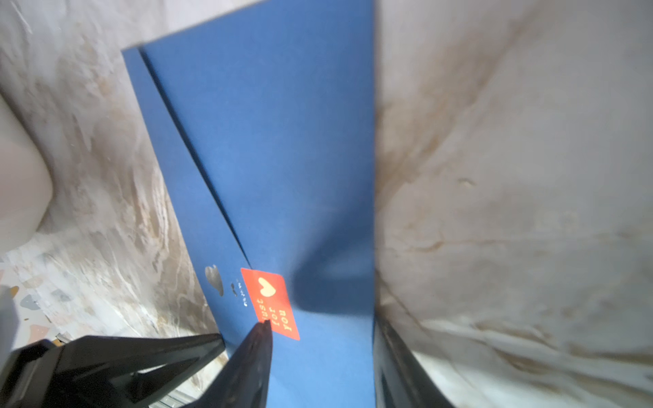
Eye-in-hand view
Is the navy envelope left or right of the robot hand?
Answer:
left
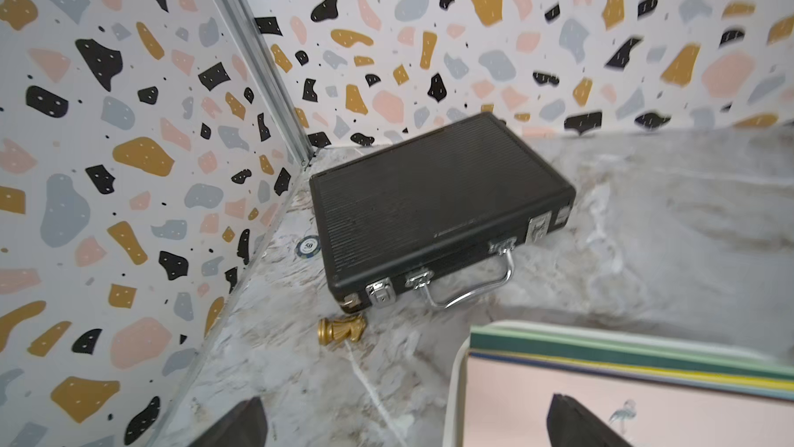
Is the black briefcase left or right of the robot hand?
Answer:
right
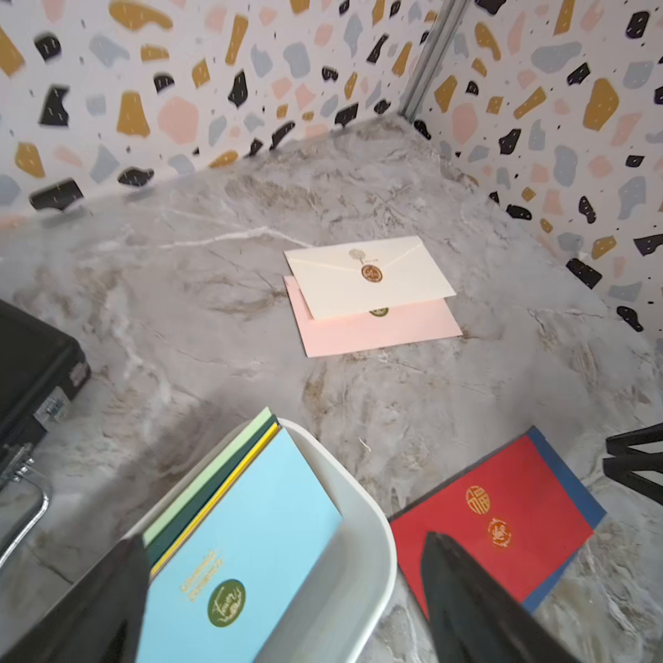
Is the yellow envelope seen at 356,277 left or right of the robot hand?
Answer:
right
